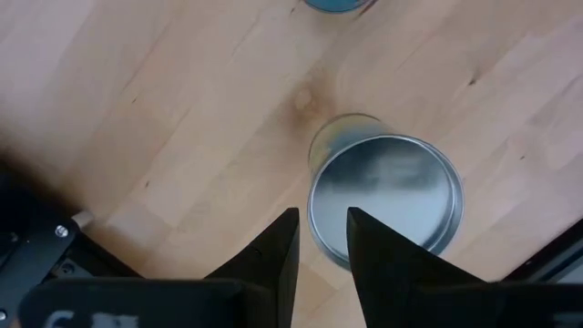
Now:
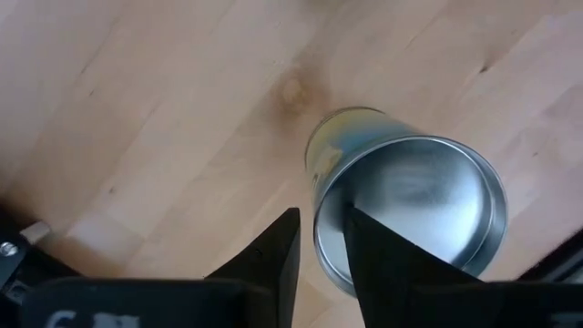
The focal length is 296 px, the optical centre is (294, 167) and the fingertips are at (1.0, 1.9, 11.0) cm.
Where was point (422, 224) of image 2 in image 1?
[400, 211]
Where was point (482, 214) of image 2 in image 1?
[447, 204]
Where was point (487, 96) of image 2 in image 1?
[476, 105]
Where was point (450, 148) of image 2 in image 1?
[418, 147]
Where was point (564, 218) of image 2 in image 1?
[553, 216]
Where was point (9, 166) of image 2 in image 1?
[64, 163]
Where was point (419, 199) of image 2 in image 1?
[397, 189]
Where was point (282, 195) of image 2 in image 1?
[296, 189]
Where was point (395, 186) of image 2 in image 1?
[376, 178]
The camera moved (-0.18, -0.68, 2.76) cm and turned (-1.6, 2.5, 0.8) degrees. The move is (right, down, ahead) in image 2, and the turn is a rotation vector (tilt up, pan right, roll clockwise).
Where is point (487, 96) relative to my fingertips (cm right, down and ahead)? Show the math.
Same point in image 1: (476, 105)
Lens distortion: small
With the camera's turn undone = (476, 105) rotated by (1.6, -2.5, -0.8) degrees = (459, 96)
Parallax in x = 459 - 487 = -28 px
Pixels from centre = 459 - 294 = 165 px
Depth = (focal length × move right - pixels from centre × move ahead) / parallax = (296 × (-0.18) - 165 × 2.76) / (-28) = (-53.28 - 455.4) / (-28) = -508.68 / (-28) = 18.2 cm
Right of the camera ≈ 12.1 cm
Down from the camera ≈ -4.4 cm
From the fingertips = (right, down, depth) - fingertips = (12.1, -4.4, 18.2) - (1.0, 1.9, 11.0) = (11.1, -6.3, 7.2) cm
Would closing now pinch that exact spot? no
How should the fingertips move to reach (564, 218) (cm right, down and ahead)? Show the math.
Same point in image 1: (553, 216)
Lens distortion: small
With the camera's turn undone = (553, 216) rotated by (1.6, -2.5, -0.8) degrees = (531, 203)
Parallax in x = 531 - 564 = -33 px
Pixels from centre = 531 - 294 = 237 px
Depth = (focal length × move right - pixels from centre × move ahead) / parallax = (296 × (-0.18) - 237 × 2.76) / (-33) = (-53.28 - 654.12) / (-33) = -707.4 / (-33) = 21.4 cm
Right of the camera ≈ 19.8 cm
Down from the camera ≈ 3.7 cm
From the fingertips = (right, down, depth) - fingertips = (19.8, 3.7, 21.4) - (1.0, 1.9, 11.0) = (18.8, 1.8, 10.4) cm
Would closing now pinch that exact spot? no
